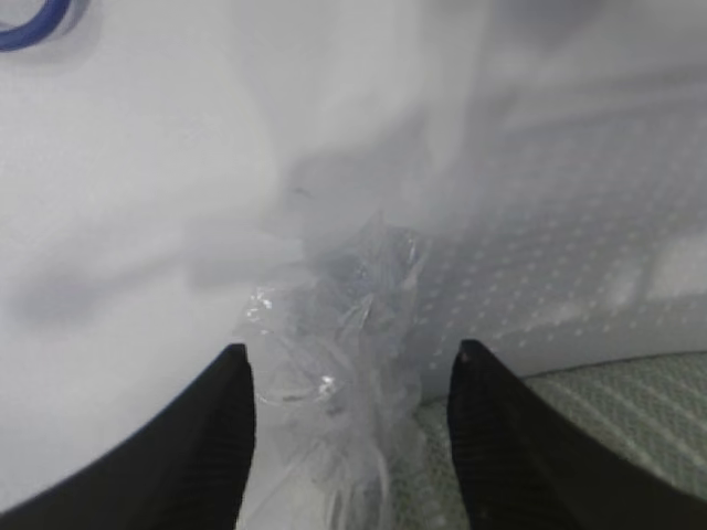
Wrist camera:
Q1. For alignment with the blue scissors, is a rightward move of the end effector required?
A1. No.

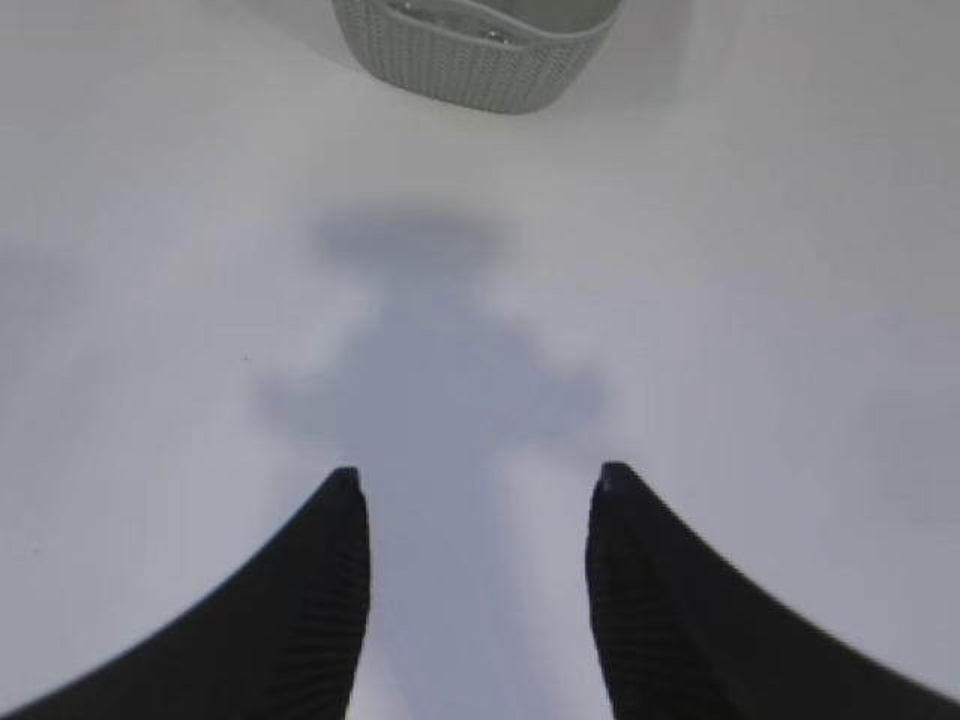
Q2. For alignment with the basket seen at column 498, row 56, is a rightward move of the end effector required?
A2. Yes.

